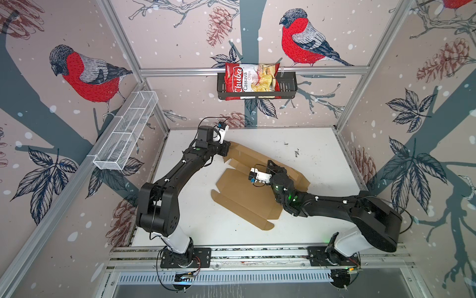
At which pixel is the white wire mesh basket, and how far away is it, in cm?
(115, 154), 71.0 cm
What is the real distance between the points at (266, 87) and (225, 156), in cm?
39.8
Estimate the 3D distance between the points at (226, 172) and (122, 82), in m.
0.668
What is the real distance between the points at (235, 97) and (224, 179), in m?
0.435
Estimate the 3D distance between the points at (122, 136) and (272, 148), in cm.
78.8
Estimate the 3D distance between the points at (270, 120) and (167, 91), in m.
0.676
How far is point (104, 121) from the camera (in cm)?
74.3
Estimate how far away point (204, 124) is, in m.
1.249
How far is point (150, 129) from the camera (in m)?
1.104
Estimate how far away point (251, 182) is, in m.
0.739
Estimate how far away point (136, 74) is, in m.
0.932
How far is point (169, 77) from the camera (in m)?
0.985
